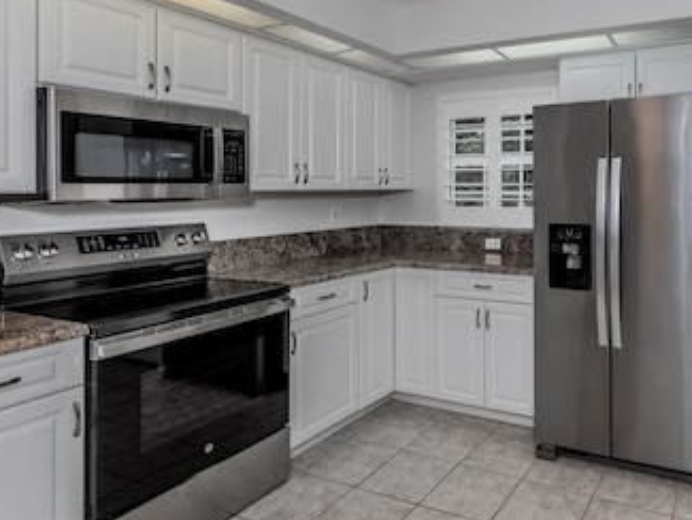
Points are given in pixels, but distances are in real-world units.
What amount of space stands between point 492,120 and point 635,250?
5.25 feet

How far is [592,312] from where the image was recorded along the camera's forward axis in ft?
9.21

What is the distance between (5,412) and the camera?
200 cm

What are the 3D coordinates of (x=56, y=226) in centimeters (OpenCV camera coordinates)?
(-115, -15, 269)

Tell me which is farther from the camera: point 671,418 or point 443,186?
point 443,186

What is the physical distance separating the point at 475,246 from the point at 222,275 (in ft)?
5.63

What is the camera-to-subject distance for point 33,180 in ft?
7.68

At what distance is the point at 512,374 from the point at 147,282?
1965mm

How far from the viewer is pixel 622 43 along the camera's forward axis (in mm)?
2970

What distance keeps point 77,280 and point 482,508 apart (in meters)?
1.94

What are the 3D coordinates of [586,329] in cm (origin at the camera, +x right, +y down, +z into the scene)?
(120, 34, 284)

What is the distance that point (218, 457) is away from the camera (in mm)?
2601

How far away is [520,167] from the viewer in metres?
3.80

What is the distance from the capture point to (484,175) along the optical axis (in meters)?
3.97

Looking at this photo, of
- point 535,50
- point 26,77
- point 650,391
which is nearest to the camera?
point 26,77

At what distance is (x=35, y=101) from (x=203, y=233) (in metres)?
1.06

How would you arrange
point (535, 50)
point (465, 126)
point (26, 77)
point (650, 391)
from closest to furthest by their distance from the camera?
point (26, 77) < point (650, 391) < point (535, 50) < point (465, 126)

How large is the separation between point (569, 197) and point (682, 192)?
1.74 ft

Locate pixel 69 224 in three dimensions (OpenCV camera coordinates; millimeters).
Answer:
(-1112, -160, 2722)

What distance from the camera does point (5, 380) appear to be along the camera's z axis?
198cm

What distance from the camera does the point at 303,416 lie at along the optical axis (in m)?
3.14

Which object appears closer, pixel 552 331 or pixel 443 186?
pixel 552 331

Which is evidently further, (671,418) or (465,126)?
(465,126)
